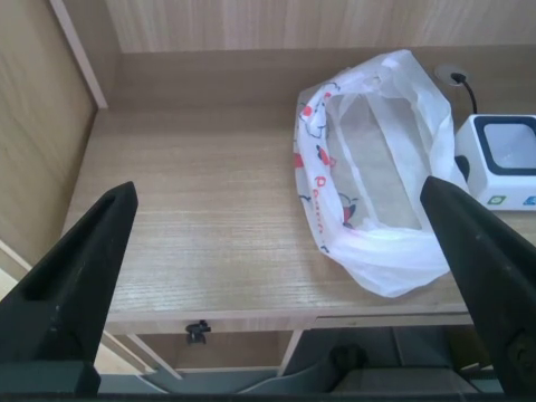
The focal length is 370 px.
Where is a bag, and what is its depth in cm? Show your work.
Position in the image: (372, 168)
Edge pixels: (297, 191), (455, 163)
Size in pixels = sqrt((455 - 297)**2 + (191 - 163)**2) = 160 px
Actual size ~ 20.3 cm
Depth = focal length * actual size / size in pixels = 370 * 20.3 / 160 = 46.9 cm
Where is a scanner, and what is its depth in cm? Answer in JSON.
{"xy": [511, 162], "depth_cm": 45.2}
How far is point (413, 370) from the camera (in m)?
1.032
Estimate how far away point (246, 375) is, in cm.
103.3
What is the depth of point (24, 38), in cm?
41.6
